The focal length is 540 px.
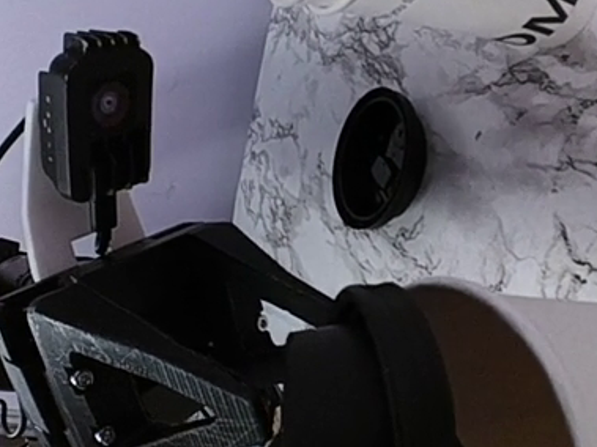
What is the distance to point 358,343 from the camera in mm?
92

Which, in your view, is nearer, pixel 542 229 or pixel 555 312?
pixel 555 312

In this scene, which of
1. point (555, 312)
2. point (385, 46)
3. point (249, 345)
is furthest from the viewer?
point (385, 46)

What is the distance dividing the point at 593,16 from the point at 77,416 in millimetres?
248

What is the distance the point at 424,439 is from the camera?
0.248 feet

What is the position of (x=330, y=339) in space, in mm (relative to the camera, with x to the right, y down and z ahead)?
(5, 20, 94)

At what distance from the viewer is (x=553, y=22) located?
19.4 cm

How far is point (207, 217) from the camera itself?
0.762 m

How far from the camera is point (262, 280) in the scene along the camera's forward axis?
0.608ft

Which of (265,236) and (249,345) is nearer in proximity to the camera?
(249,345)

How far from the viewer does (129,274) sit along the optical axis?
0.610 ft

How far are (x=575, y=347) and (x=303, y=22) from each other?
49.8cm

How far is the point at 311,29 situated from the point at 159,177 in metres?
0.316

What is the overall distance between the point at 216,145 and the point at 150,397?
574mm

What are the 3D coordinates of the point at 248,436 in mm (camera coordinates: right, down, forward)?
(-14, 55, 133)

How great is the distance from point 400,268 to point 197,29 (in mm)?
486

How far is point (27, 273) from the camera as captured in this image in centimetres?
23.6

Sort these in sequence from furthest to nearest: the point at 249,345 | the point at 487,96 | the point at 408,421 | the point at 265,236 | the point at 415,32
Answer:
the point at 265,236 → the point at 415,32 → the point at 487,96 → the point at 249,345 → the point at 408,421

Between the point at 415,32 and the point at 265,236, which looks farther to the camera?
the point at 265,236

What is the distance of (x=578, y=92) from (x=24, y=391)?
9.64 inches

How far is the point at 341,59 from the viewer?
1.437 feet

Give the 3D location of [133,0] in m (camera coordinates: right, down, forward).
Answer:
(-0.218, -0.280, 0.636)

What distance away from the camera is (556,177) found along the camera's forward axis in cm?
21.4
